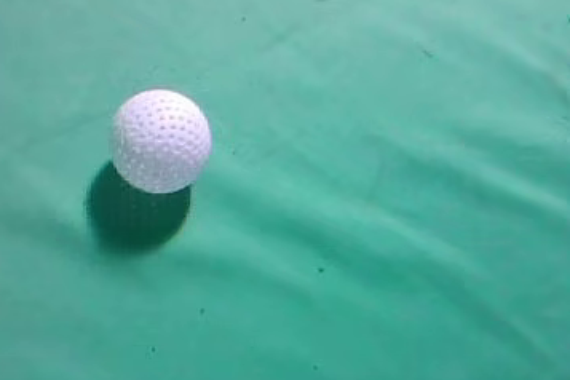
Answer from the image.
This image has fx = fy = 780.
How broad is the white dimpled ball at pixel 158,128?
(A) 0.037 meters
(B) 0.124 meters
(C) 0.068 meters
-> A
